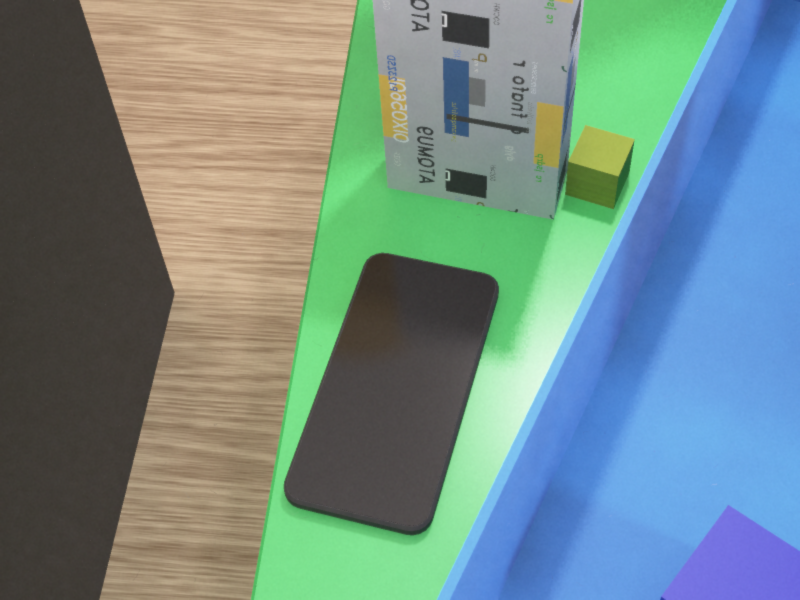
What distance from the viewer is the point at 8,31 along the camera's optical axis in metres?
1.156

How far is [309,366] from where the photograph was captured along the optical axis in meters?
0.694

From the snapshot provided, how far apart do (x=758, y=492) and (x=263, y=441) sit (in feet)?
3.440

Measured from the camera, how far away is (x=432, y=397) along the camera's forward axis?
670 millimetres

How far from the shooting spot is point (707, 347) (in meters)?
0.686

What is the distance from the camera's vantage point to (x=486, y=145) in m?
0.705

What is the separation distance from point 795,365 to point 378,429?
8.62 inches

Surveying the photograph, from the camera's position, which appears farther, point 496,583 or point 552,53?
point 552,53

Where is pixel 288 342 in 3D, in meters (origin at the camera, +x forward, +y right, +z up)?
(1.706, -0.146, -0.056)

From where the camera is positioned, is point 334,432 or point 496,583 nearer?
point 496,583

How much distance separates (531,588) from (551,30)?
265 mm

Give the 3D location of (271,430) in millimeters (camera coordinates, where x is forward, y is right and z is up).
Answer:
(1633, -161, -163)

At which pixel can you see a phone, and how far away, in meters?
[393, 394], 0.672 meters

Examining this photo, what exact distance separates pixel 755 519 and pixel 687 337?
0.107m

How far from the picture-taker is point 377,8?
2.113 feet

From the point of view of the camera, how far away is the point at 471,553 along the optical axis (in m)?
0.501

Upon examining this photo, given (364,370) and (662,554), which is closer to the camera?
(662,554)

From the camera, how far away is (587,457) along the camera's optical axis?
2.141 feet
